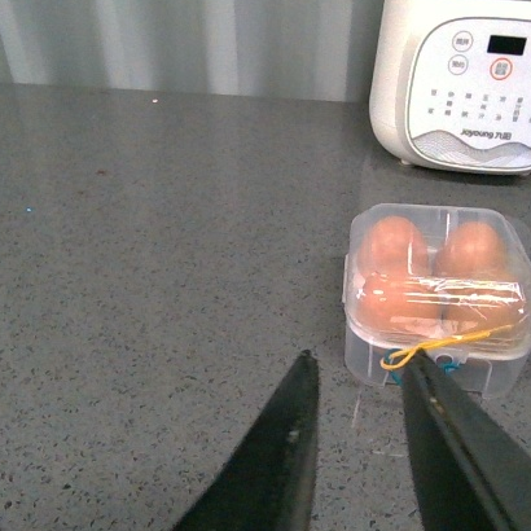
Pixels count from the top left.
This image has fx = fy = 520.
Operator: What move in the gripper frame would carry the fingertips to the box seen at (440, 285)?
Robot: 2.2 inches right, then 2.8 inches down, then 5.6 inches forward
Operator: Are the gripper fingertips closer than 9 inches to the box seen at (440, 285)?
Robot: yes
